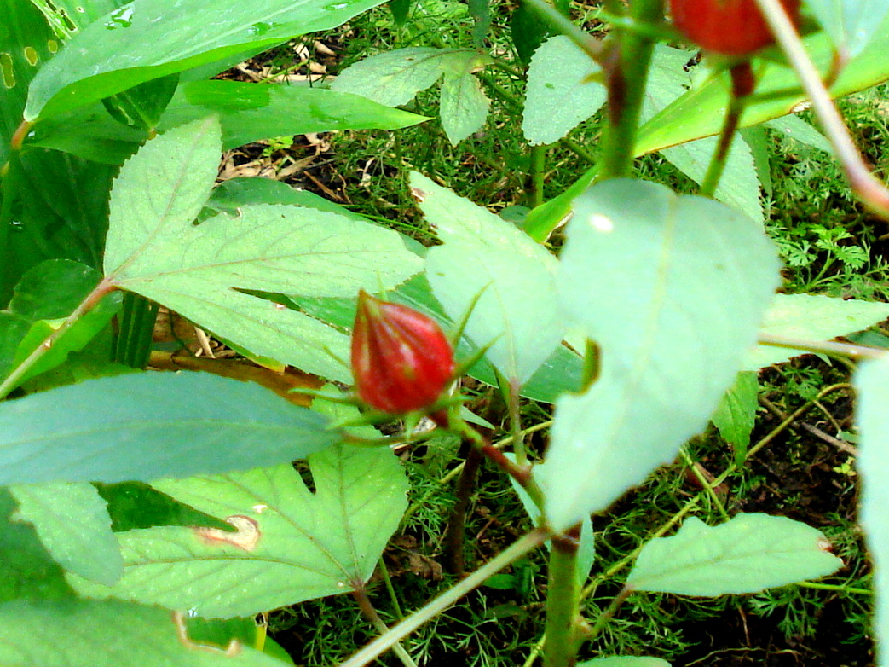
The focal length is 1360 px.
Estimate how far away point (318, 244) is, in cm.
44.2
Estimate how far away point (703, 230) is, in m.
0.275
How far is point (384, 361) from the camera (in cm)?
31.9
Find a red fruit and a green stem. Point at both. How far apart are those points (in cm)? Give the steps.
Red fruit: pixel (398, 356), depth ≈ 31.7 cm
Green stem: pixel (430, 612), depth ≈ 36.1 cm
Gap in the image plane ≈ 6.8 cm
Depth gap = 36.1 - 31.7 = 4.4 cm
Total distance = √(gap in the image plane² + depth gap²) = √(6.8² + 4.4²) = 8.1 cm
